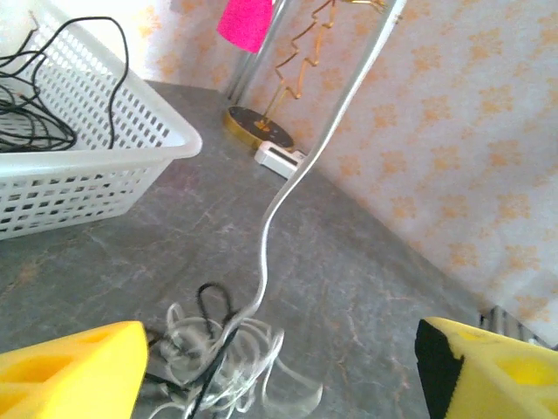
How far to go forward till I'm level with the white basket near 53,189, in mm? 144
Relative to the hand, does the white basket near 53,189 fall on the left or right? left
